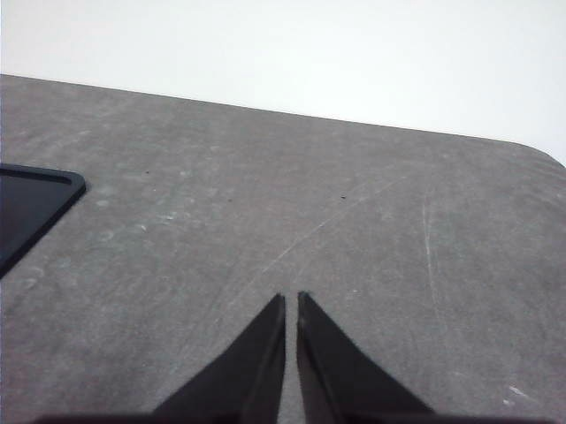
> Of the two, the surface at x=74, y=136 and the surface at x=402, y=357, which one is farther back? Reply in plain English.
It would be the surface at x=74, y=136.
> Say the depth of the surface at x=197, y=289. Give it in centimetres. Reply in plain English.
Close to 30.6 centimetres.
> So how far away from us is the surface at x=372, y=296 in this picture in centimetres? Reply in plain English.
Somewhere near 32.5 centimetres.
> From where the camera sits, does the surface at x=362, y=177 lie nearer than the surface at x=40, y=347? True or false?
false
> What's the camera depth reading for the surface at x=88, y=406 in centimetres? Reply in plain English.
It's about 21.8 centimetres away.
